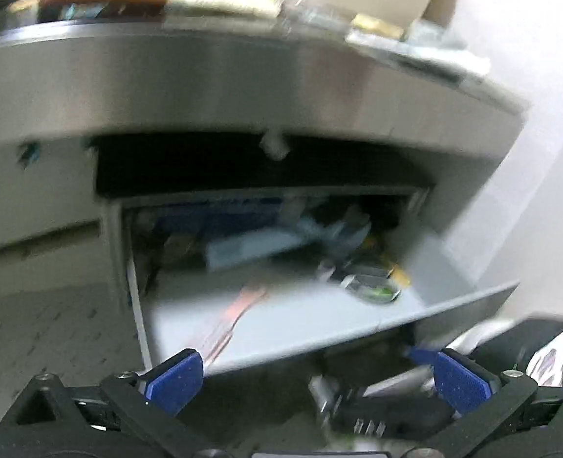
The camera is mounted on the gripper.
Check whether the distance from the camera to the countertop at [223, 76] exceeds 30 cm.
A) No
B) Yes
A
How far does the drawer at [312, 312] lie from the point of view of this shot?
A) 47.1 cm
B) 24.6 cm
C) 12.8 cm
A
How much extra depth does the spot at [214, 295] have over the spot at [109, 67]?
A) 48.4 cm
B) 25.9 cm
B
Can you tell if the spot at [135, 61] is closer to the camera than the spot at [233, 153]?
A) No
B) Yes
B
